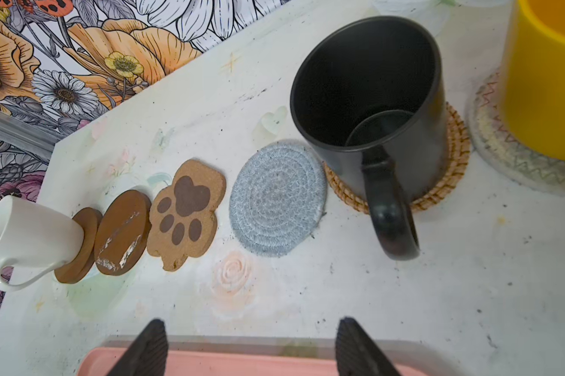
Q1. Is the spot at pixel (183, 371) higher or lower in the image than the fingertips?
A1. The spot at pixel (183, 371) is lower in the image.

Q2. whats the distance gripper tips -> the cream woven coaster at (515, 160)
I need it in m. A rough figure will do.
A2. Distance from the claw tips to the cream woven coaster at (515, 160) is estimated at 0.20 m.

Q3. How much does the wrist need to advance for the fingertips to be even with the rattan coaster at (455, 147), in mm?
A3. The approach-axis offset between the TCP and the rattan coaster at (455, 147) is 130 mm.

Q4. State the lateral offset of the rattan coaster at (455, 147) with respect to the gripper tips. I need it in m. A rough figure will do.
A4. The TCP must translate sideways to align with the rattan coaster at (455, 147), by 0.15 m to the right.

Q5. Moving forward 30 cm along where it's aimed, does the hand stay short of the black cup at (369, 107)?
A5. No.

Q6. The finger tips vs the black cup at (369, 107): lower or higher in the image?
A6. The finger tips are lower in the image.

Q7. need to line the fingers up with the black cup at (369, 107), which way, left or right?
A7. To bring the tool in line with the black cup at (369, 107), nudge it right.

